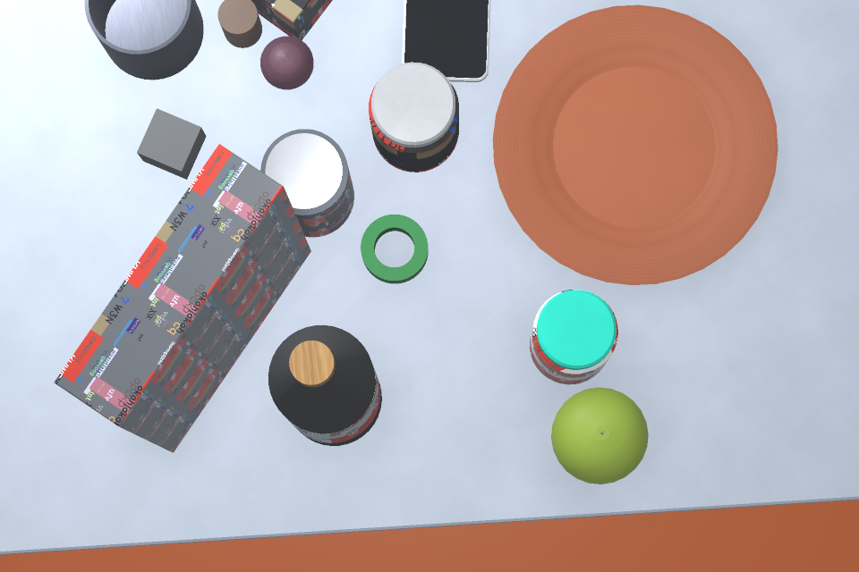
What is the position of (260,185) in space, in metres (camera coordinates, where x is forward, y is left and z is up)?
(1.607, 0.113, 0.067)

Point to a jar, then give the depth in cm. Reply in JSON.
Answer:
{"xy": [414, 117], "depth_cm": 181.6}

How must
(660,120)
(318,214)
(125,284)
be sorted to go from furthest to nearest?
(660,120) > (318,214) > (125,284)

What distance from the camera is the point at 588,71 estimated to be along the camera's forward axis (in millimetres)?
1927

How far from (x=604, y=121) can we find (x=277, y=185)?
15.90 inches

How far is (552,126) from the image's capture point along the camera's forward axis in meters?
1.923

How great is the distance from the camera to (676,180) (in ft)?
6.291

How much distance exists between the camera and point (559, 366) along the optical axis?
5.912 ft

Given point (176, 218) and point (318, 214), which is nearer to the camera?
point (176, 218)

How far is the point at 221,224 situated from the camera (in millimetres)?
1604

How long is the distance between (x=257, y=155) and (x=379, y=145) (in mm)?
114

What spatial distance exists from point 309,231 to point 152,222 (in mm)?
134

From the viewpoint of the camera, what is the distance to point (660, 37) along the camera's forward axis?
192.5 cm

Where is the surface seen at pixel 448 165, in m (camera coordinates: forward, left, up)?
(1.925, -0.015, 0.097)

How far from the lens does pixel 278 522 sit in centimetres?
189.1

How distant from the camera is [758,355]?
1.903m

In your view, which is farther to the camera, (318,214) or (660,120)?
(660,120)

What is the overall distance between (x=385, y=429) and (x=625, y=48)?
36.1 cm
